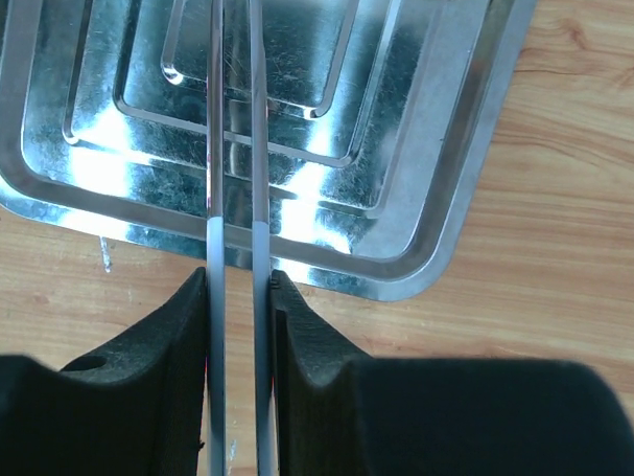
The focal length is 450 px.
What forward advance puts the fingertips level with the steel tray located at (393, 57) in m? 0.135 m
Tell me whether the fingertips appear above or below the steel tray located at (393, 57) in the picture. below
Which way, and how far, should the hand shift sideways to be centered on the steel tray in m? 0.074 m right
